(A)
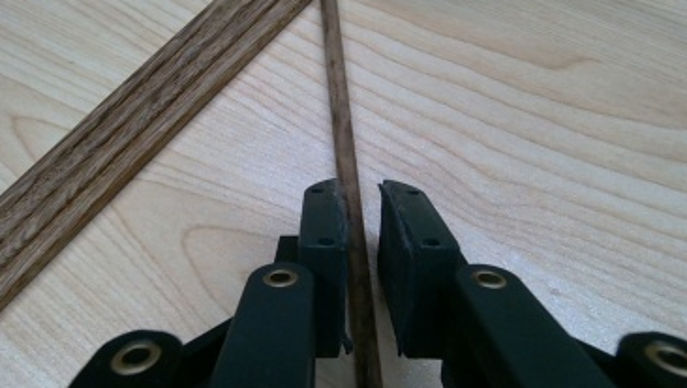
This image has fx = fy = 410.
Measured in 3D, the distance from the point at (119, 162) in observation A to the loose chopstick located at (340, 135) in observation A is 7 centimetres.
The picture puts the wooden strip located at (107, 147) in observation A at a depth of 12 centimetres.
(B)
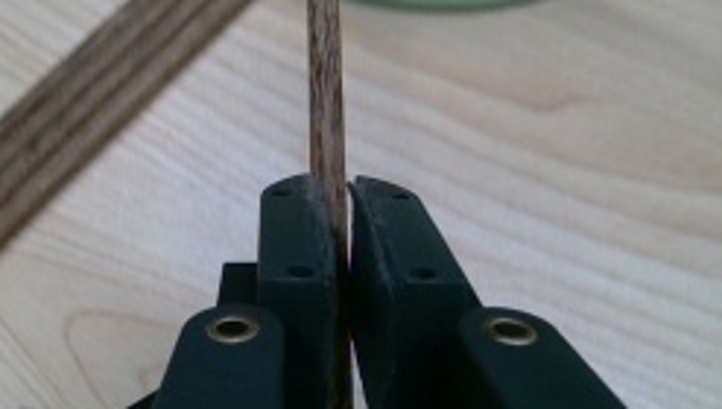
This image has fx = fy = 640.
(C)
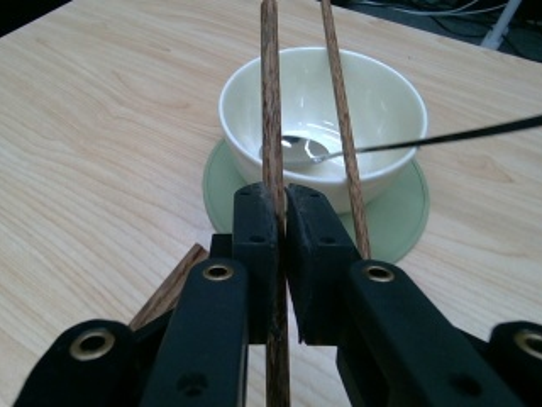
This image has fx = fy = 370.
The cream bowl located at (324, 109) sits 28 centimetres from the camera.
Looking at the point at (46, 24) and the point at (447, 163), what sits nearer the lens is the point at (447, 163).
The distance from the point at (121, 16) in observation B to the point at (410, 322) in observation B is 15 centimetres.
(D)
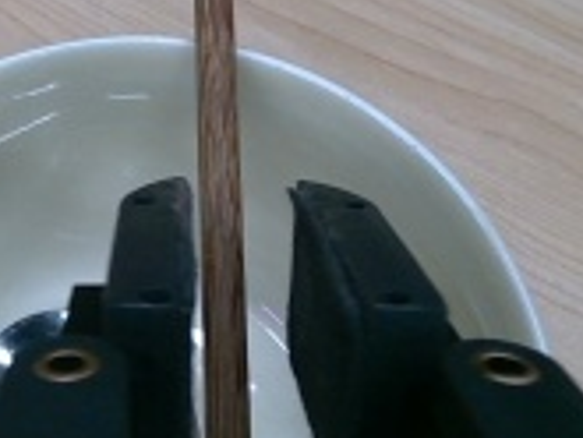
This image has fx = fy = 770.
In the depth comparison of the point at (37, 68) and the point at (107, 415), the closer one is the point at (107, 415).
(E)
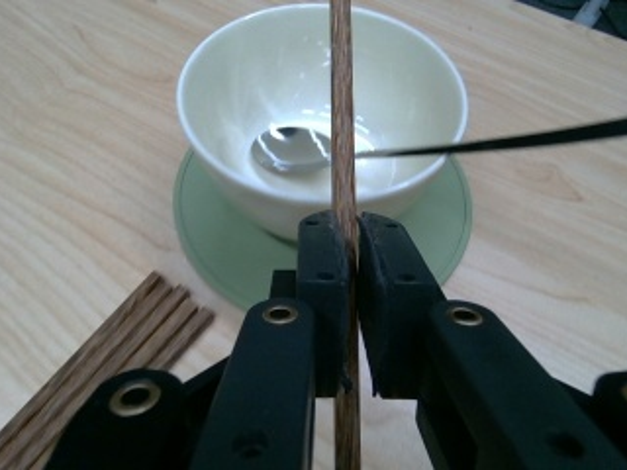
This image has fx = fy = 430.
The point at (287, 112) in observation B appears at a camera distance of 17 centimetres.
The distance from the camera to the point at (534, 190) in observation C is 28 centimetres.
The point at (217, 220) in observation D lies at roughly 10 centimetres from the camera.
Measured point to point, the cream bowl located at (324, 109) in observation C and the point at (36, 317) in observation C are 23 centimetres apart.
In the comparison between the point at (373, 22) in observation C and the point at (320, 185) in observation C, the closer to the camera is the point at (320, 185) in observation C.
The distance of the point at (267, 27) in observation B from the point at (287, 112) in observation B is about 3 centimetres.
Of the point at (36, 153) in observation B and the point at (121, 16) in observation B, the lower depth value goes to the point at (36, 153) in observation B.
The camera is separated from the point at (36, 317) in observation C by 21 centimetres.
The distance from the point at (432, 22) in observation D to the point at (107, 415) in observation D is 21 centimetres.
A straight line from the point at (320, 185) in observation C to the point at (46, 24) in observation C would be 41 centimetres long.
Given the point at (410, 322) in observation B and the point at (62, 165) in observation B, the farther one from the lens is the point at (62, 165) in observation B.
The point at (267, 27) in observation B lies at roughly 19 centimetres from the camera.
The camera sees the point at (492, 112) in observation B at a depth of 18 centimetres.
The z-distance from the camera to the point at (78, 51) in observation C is 37 centimetres.
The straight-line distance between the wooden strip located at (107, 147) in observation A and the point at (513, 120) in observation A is 13 centimetres.
